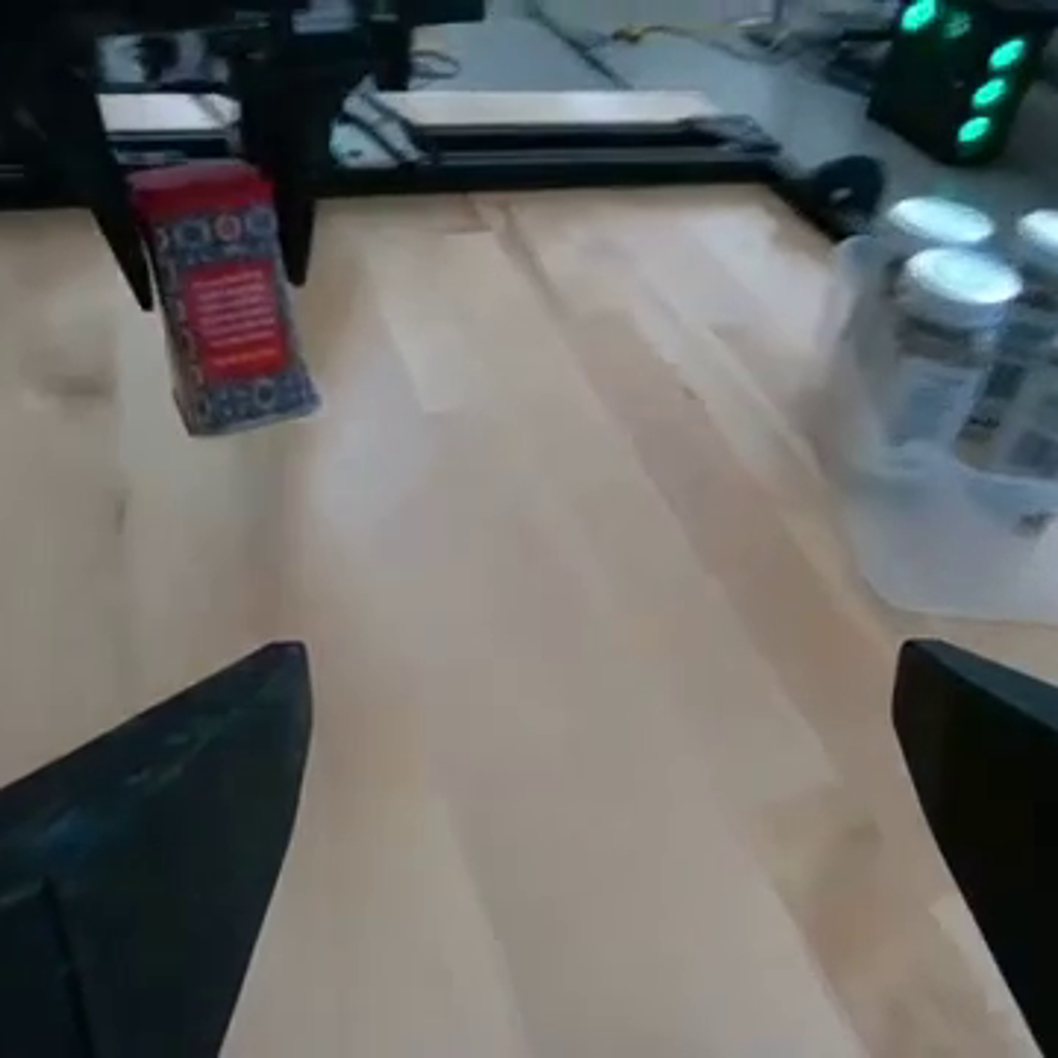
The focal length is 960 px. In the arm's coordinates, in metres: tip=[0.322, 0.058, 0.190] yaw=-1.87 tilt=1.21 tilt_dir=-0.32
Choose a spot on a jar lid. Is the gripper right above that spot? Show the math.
Jar lid: at (959, 292)
Going straight down, the gripper lands: below the picture
Offset right in the picture ≈ 0.179 m
Offset up in the picture ≈ 0.295 m
Picture right, in the arm's axes = (cos(yaw), sin(yaw)) = (cos(-1.87), sin(-1.87)) = (-0.295, -0.956)
Picture up, in the arm's axes = (-sin(yaw), cos(yaw)) = (0.956, -0.295)
Move = offset right × picture right + offset up × picture up = 0.179 × (-0.295, -0.956) + 0.295 × (0.956, -0.295) = (0.229, -0.258) m
Target = tip + move = (0.322, 0.058) + (0.229, -0.258) = (0.551, -0.200) m
Length of the move = √(0.229² + (-0.258)²) = 0.345 m
Lined up (within 0.02 m)? 0.345 ≥ 0.02, so no
